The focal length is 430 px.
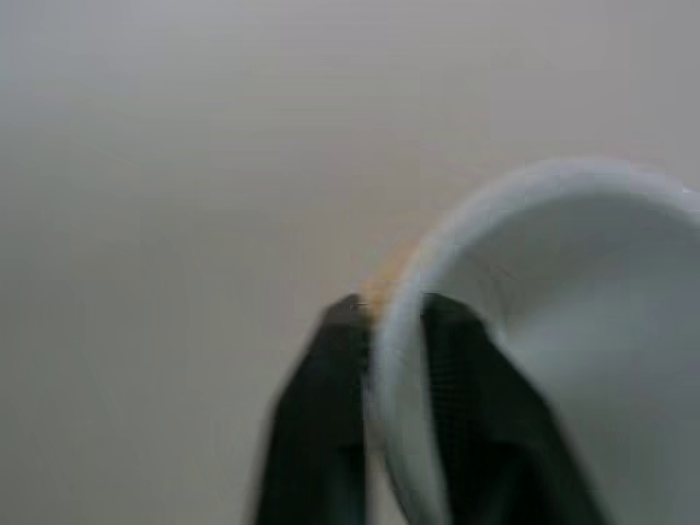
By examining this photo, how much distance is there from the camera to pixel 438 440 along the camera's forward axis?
0.238 feet

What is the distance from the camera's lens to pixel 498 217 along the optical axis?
102mm

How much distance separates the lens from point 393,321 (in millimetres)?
79

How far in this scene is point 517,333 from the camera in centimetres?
12.4

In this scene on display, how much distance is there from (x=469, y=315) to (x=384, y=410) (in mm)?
22

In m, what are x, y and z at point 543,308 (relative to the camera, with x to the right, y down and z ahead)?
(0.052, 0.012, 0.113)

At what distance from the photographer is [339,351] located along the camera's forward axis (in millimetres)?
70

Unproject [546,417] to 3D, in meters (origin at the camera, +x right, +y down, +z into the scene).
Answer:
(0.030, 0.022, 0.063)

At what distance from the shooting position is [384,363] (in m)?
0.077

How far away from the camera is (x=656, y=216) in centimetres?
8.7

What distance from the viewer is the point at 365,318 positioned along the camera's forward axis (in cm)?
8.0

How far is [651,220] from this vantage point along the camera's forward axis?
0.283ft

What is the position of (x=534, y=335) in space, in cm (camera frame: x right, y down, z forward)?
(5.3, 2.0, 12.0)
